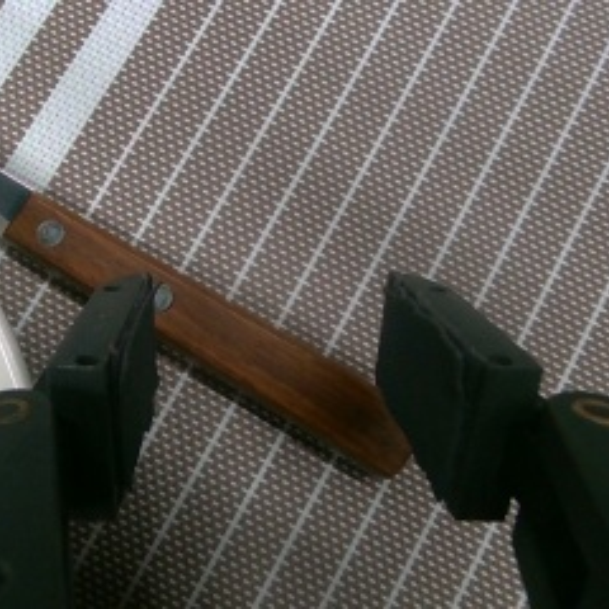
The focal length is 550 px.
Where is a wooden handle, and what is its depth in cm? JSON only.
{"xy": [247, 351], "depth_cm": 11.7}
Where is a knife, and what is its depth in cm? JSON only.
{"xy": [305, 386], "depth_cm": 11.6}
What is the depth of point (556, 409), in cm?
6.7
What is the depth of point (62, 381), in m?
0.07
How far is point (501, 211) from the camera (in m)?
0.13
